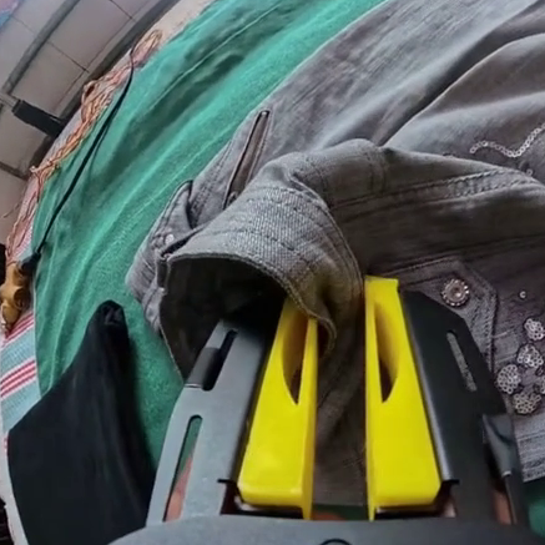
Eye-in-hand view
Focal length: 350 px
depth reading for the spot at pixel (210, 176) (inches): 14.6
the spot at pixel (221, 531) depth from viewpoint (inches): 2.0
the spot at pixel (221, 531) to the spot at pixel (321, 29) dist (inches): 20.1
more distant: the spot at pixel (75, 213) or the spot at pixel (276, 33): spot at pixel (75, 213)
